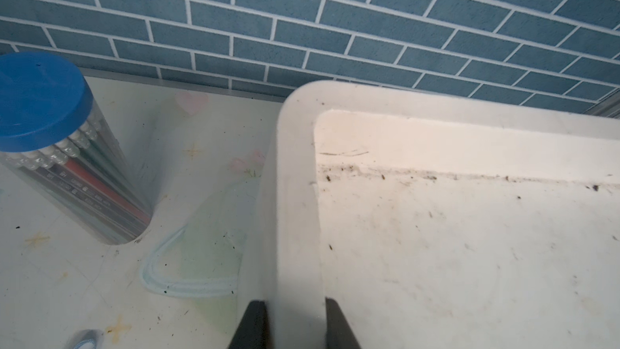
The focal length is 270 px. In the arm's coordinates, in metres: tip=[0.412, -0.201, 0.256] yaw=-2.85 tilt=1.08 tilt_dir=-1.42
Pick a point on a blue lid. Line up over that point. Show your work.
Blue lid: pixel (19, 99)
Where the gripper would land: (292, 303)
Gap right in the picture: about -0.159 m
Gap up in the picture: about 0.107 m
Picture right, in the arm's axes = (cos(yaw), sin(yaw)) = (cos(-2.85), sin(-2.85)) = (-0.958, -0.287)
Picture up, in the arm's axes = (-sin(yaw), cos(yaw)) = (0.287, -0.958)
Move = gap right * picture right + gap up * picture up = -0.159 * (-0.958, -0.287) + 0.107 * (0.287, -0.958) = (0.183, -0.057) m
Target = tip + move = (0.412, -0.201) + (0.183, -0.057) = (0.595, -0.258) m
Distance to move = sqrt(0.183^2 + (-0.057)^2) = 0.192 m
Lined up to begin with (within 0.02 m)? 0.192 >= 0.02, so no
